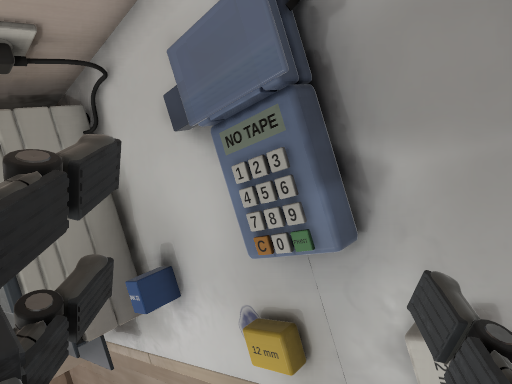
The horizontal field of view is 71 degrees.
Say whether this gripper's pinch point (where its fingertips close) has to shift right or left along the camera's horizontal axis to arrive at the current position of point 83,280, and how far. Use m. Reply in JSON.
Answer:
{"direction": "left", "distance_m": 0.072}

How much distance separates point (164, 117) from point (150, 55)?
0.071 metres

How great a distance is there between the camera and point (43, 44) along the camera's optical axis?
43.4 centimetres

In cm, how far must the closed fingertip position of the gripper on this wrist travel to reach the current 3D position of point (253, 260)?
22.1

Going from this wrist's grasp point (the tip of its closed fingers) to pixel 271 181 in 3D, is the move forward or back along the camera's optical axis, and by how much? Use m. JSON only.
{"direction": "forward", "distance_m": 0.125}

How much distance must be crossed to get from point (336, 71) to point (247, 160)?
95 millimetres

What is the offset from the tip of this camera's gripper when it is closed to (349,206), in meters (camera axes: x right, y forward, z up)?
(0.065, 0.119, 0.016)

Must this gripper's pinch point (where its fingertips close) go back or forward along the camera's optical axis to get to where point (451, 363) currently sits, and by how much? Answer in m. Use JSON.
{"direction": "back", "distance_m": 0.031}

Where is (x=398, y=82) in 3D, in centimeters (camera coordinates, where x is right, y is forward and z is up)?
(9.2, 23.3, 7.1)

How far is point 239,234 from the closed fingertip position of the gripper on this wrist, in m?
0.225

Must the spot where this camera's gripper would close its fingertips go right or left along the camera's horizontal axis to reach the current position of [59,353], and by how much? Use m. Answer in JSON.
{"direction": "left", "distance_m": 0.072}

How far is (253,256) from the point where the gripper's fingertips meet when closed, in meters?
0.166

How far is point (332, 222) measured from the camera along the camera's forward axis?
25.3 centimetres

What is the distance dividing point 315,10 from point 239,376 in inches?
15.73

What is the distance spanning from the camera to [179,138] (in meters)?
0.408

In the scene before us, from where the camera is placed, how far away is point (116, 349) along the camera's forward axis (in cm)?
70.5

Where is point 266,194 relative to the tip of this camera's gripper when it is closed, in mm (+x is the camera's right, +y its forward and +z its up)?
(3, 129, 25)

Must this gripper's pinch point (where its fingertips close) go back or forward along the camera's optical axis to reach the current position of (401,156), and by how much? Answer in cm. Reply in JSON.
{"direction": "forward", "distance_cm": 9.0}

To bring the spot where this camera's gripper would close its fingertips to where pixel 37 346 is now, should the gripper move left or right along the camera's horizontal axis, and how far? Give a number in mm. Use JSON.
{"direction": "left", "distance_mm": 72}

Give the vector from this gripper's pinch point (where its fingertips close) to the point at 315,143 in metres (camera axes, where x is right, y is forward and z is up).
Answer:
(0.037, 0.102, 0.061)
